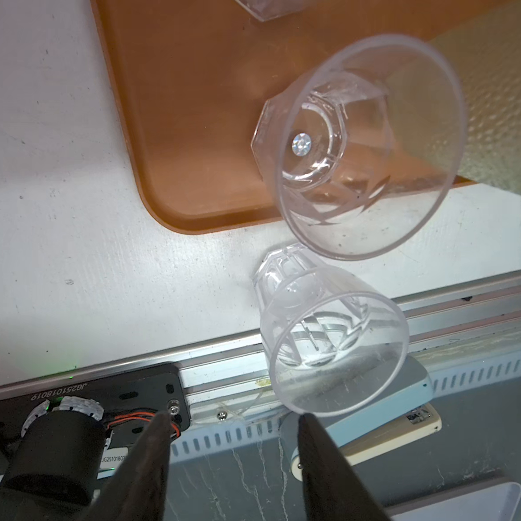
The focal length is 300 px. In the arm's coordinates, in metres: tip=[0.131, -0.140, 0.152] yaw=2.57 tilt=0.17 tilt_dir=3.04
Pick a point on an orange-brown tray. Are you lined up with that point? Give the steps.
Orange-brown tray: at (197, 62)
Going straight down, the gripper lands at: (199, 257)
Error right in the image: about 0.003 m
Error up in the image: about 0.120 m
Image right, in the arm's axes = (cos(yaw), sin(yaw)) = (cos(2.57), sin(2.57)) = (-0.841, 0.541)
Image up, in the arm's axes = (-sin(yaw), cos(yaw)) = (-0.541, -0.841)
Move = error right * image right + error up * image up = 0.003 * (-0.841, 0.541) + 0.120 * (-0.541, -0.841) = (-0.067, -0.099) m
New position = tip + move = (0.131, -0.140) + (-0.067, -0.099) = (0.064, -0.239) m
Distance to move = sqrt((-0.067)^2 + (-0.099)^2) = 0.120 m
Lined up (within 0.02 m)? 0.120 >= 0.02, so no
